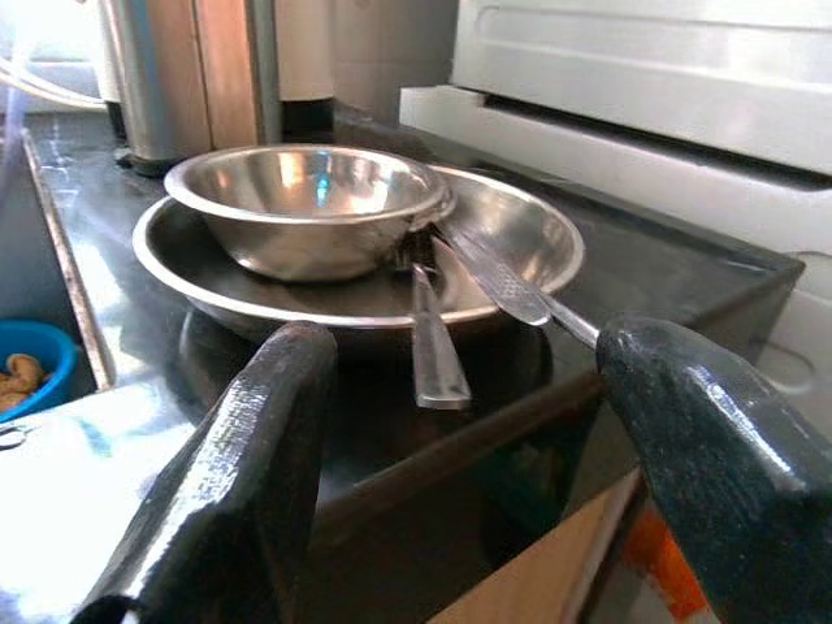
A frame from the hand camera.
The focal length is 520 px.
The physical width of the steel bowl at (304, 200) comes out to 4 inches.
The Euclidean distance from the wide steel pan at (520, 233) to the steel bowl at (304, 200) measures 4 inches.
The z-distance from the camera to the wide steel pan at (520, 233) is 10 inches.
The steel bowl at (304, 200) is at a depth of 10 inches.
